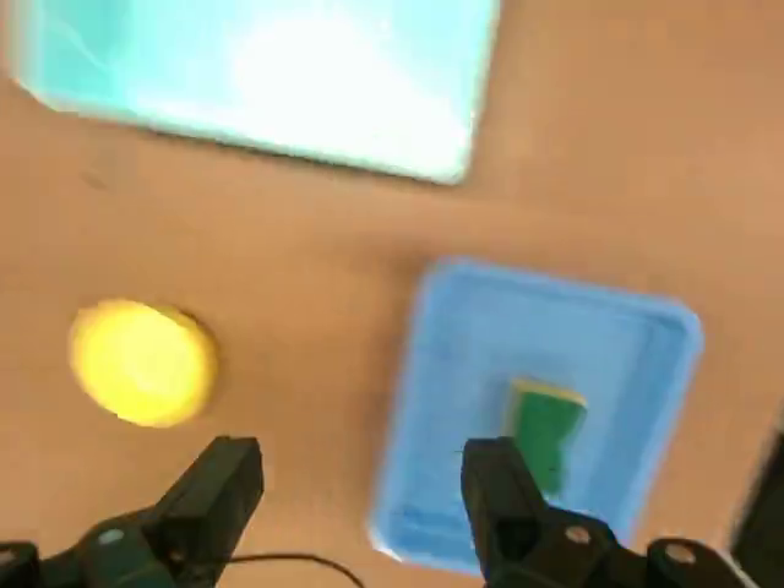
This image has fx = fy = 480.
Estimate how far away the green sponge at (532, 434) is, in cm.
45.7
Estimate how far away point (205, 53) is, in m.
0.418
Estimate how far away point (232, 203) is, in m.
0.449
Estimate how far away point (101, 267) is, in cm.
46.9
